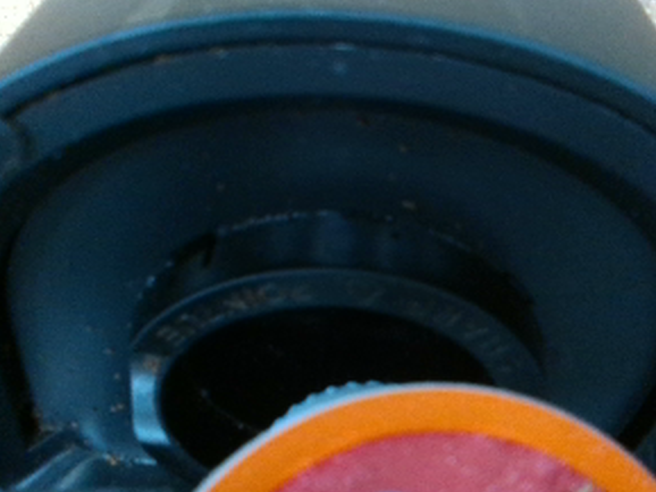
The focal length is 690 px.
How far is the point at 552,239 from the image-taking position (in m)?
0.08

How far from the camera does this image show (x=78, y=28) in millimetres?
64

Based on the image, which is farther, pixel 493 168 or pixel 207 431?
pixel 207 431

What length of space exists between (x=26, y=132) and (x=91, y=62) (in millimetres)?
11

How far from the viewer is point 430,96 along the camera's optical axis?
0.203 feet

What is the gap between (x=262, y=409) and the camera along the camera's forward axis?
11.6 centimetres

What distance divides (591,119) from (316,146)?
0.093ft

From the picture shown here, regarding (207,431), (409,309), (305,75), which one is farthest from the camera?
(207,431)

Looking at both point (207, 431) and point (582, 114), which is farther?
point (207, 431)

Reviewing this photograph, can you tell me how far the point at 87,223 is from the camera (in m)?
0.09

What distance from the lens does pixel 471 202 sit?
0.263ft

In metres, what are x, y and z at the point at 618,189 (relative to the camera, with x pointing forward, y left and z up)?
(0.071, -0.030, 0.006)

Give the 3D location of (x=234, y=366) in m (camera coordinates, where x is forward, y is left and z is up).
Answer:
(0.111, 0.015, -0.019)

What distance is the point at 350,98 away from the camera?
0.06 meters

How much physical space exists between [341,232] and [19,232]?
1.53 inches

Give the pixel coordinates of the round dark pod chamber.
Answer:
(312, 325)

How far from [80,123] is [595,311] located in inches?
2.62

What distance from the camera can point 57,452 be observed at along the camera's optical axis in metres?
0.12
